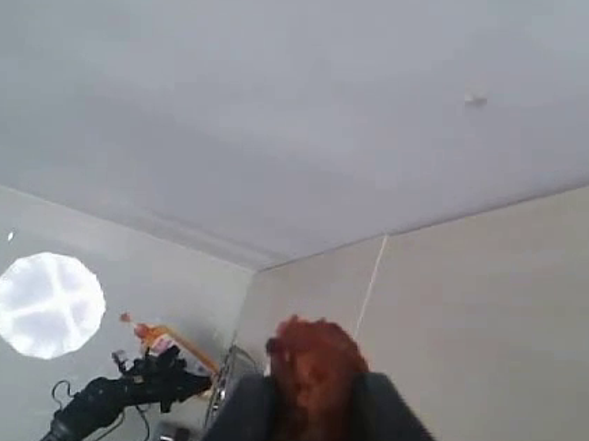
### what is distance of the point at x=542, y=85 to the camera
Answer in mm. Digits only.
396

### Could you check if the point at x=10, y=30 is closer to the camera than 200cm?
Yes

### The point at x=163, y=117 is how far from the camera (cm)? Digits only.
75.3

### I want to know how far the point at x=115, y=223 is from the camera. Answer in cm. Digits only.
191.1

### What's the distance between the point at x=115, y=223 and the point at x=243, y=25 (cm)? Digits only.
153.5

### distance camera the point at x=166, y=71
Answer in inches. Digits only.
23.7

